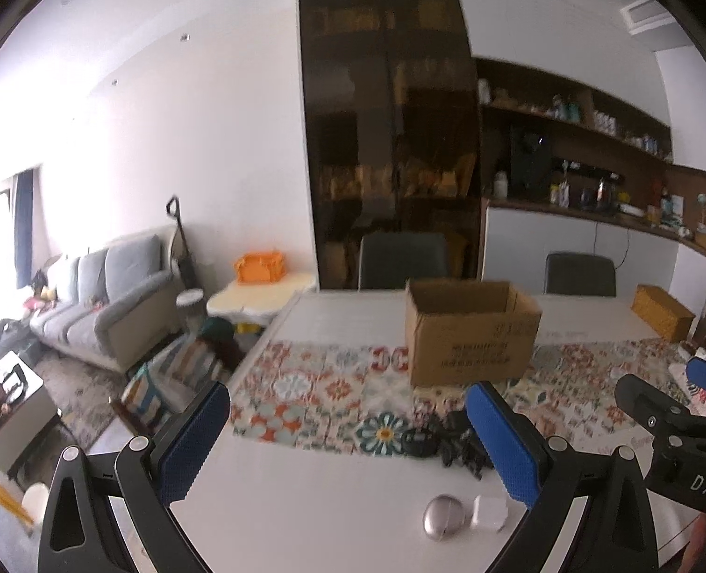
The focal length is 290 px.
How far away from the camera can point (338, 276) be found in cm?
158.5

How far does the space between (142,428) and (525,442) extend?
57.9 cm

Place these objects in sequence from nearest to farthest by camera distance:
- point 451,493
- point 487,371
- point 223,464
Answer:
point 451,493 → point 223,464 → point 487,371

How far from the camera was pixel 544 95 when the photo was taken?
115.7 centimetres

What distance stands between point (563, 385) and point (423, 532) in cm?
40.3

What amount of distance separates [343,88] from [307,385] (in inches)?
51.94

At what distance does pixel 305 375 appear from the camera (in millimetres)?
550

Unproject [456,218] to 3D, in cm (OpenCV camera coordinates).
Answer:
(53.4, -35.7, 139.6)

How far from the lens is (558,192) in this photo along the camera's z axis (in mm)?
1282

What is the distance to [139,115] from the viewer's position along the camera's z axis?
5.209ft

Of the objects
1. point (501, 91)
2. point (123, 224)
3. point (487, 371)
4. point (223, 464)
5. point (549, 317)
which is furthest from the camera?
point (123, 224)

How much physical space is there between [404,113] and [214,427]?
4.757 feet

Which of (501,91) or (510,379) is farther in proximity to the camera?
(501,91)

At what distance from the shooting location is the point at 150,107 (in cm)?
155.6

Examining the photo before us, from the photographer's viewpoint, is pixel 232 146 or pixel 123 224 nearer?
pixel 232 146

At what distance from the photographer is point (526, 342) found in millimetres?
439

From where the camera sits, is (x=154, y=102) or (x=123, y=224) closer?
(x=154, y=102)

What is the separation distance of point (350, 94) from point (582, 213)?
1.295 meters

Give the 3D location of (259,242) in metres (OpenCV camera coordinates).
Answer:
(-0.637, -0.305, 1.879)

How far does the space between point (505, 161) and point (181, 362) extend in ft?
5.897

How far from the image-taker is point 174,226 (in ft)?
6.114

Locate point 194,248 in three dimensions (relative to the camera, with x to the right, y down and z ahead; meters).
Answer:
(-1.219, -0.309, 1.967)

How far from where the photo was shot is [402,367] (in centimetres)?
55.8
